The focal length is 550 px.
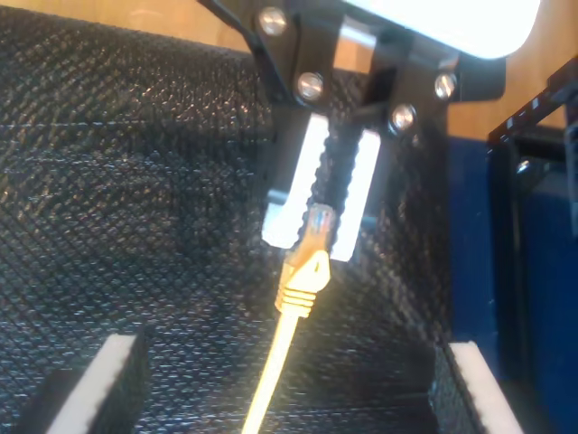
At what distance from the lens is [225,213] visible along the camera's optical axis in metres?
0.502

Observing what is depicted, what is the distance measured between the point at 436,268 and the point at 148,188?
288 mm

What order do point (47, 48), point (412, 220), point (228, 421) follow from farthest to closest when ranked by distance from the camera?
point (412, 220) > point (47, 48) > point (228, 421)

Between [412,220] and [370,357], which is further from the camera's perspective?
[412,220]

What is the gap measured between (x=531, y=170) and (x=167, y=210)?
0.409m

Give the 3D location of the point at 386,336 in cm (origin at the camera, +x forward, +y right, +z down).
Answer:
(51.8, 8.6, 11.4)

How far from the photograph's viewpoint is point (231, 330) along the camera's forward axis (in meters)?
0.480

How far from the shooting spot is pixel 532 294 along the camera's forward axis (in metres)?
0.585

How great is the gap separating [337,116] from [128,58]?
8.09 inches

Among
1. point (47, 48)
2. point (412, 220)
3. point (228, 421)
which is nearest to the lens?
point (228, 421)

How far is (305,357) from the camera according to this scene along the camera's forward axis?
491 millimetres

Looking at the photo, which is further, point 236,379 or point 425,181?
point 425,181

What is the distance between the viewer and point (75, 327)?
1.469 feet

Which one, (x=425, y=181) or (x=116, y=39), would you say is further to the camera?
(x=425, y=181)

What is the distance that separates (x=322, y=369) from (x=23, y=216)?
28.6cm

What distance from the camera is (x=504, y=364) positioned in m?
0.580

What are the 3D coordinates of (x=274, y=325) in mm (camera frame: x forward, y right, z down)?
(490, -19, 98)

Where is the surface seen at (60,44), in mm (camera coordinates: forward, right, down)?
(496, -210, -152)

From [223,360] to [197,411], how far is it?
0.045 m

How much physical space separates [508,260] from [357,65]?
299 millimetres

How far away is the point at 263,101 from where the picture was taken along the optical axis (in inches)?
21.07

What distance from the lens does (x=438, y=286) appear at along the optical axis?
54.6cm

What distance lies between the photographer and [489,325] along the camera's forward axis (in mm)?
599
